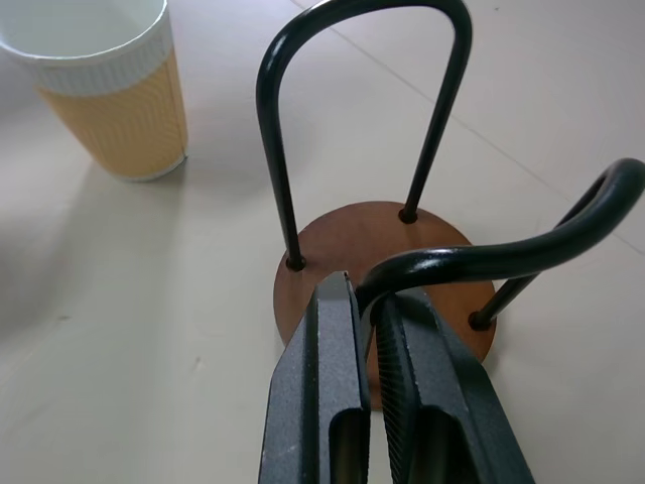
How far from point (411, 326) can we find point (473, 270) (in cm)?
1.5

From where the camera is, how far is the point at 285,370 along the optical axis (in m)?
0.07

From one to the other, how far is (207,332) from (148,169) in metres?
0.10

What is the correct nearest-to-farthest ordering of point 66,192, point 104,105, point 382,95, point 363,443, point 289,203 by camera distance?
point 363,443 → point 289,203 → point 104,105 → point 66,192 → point 382,95

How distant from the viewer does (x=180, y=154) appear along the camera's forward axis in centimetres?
23.9

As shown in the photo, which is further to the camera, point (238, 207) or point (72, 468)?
point (238, 207)

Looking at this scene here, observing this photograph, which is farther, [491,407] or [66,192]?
[66,192]

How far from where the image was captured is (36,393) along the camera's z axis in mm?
174

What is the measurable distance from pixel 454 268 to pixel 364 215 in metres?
0.14

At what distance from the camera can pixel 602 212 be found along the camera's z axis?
0.237ft

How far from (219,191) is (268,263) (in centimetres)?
5.7

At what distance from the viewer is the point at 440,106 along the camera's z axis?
0.14 meters

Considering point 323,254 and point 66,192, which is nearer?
point 323,254

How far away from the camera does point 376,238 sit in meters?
0.20

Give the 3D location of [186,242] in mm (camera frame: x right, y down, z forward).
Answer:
(-72, 1, 217)

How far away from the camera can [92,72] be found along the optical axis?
0.542 feet

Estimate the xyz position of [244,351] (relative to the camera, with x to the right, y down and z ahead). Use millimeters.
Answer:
(-35, 52, 188)

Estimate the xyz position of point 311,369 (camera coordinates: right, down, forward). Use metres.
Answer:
(-0.001, 0.021, 0.065)

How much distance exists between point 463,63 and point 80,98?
0.16 metres

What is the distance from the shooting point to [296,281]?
0.645ft

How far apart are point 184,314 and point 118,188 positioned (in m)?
0.09

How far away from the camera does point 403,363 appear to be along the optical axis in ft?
0.22

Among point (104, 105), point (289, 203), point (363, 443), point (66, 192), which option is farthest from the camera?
point (66, 192)
